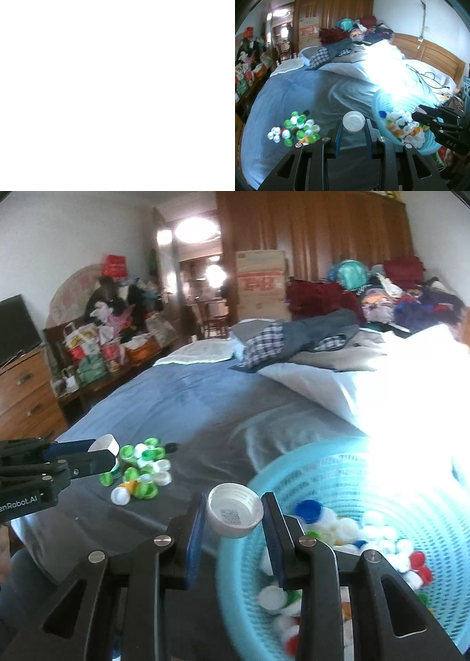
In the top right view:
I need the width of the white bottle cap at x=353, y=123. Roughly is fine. ~3 cm
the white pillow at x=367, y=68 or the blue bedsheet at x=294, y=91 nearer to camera The blue bedsheet
